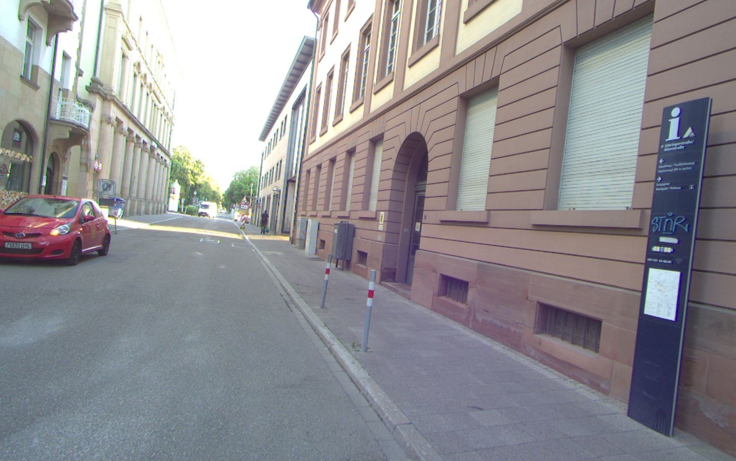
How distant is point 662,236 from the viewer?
3957 millimetres

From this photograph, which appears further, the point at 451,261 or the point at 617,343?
the point at 451,261

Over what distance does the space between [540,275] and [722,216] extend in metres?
2.22

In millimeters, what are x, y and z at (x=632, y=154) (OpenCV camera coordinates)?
(2991, -830, 4873)

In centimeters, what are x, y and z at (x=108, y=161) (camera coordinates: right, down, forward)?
(-1636, -418, 2720)

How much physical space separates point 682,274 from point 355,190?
36.7 feet

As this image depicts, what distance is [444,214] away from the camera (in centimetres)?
828

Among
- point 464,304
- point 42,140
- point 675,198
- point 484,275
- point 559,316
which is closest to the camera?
point 675,198

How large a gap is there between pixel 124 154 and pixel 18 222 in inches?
1095

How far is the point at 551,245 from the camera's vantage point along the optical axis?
5.59 metres

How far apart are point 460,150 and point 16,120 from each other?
16.0 meters

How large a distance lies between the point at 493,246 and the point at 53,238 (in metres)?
8.51

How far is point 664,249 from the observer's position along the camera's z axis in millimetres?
3894

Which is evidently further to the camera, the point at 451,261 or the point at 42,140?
the point at 42,140

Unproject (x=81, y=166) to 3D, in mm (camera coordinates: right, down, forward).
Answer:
(-16513, -3547, 24816)

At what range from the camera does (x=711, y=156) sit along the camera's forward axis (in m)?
3.84

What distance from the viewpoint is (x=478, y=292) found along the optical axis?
6.91m

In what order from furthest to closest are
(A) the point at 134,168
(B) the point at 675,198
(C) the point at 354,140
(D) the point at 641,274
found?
(A) the point at 134,168, (C) the point at 354,140, (D) the point at 641,274, (B) the point at 675,198

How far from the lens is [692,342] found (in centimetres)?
380

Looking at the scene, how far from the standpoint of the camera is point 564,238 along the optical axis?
213 inches

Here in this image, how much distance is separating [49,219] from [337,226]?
7.48 metres

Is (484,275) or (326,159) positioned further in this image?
(326,159)

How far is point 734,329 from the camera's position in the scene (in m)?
3.48
